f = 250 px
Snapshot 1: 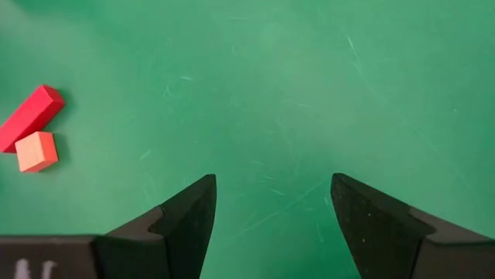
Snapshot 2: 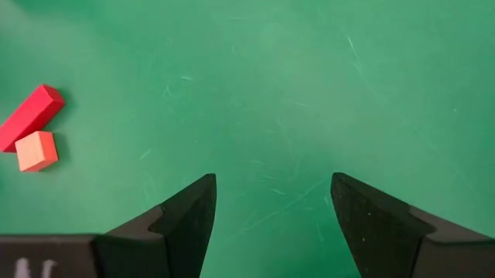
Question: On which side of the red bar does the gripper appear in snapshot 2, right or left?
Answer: Right.

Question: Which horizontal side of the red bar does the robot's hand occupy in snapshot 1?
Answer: Right.

